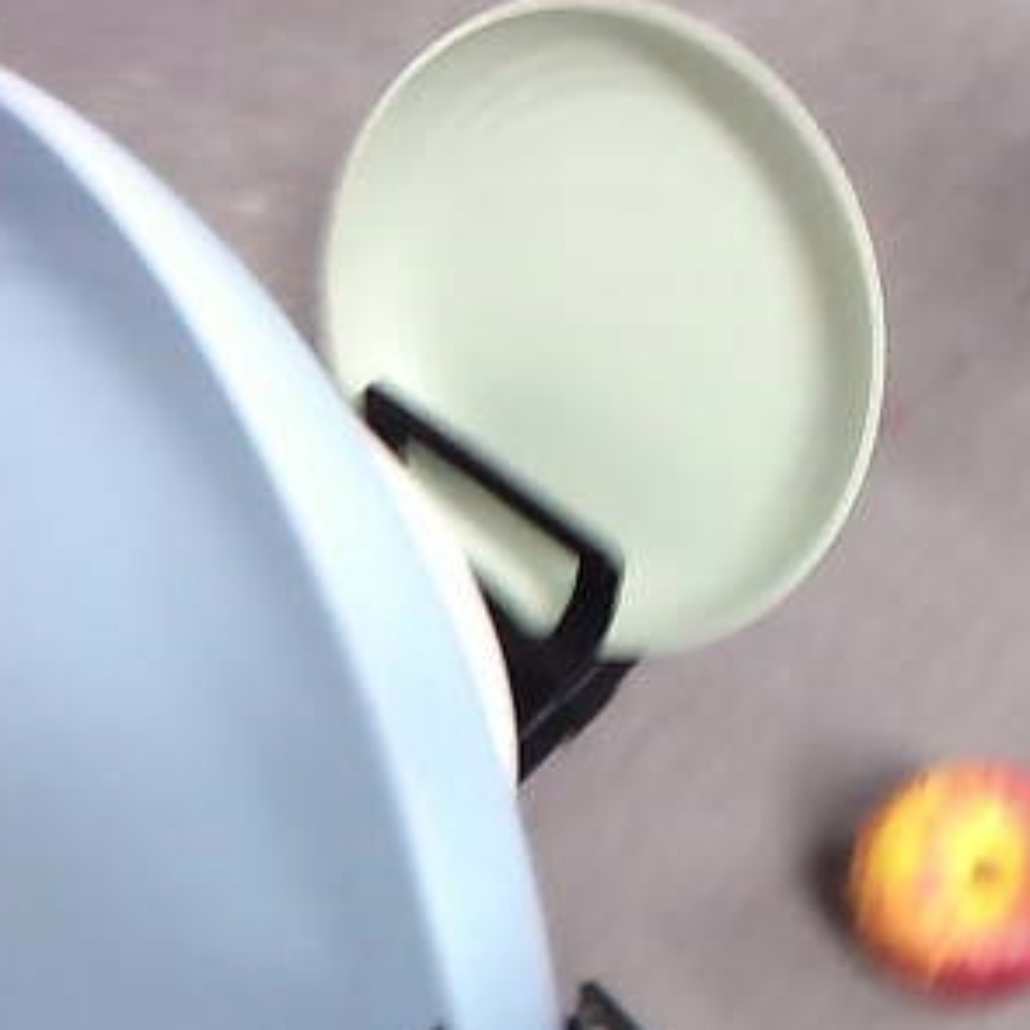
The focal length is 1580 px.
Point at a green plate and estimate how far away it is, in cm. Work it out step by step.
Position in the image: (598, 253)
Endpoints: (403, 75), (842, 514)
Apparent size = sqrt((842 - 403)^2 + (514 - 75)^2) = 621 px
True size: about 18.9 cm
Depth = focal length * true size / apparent size = 1580 * 18.9 / 621 = 48.1 cm
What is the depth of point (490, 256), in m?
0.514
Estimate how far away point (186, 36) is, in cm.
68.6
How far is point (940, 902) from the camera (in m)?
0.460
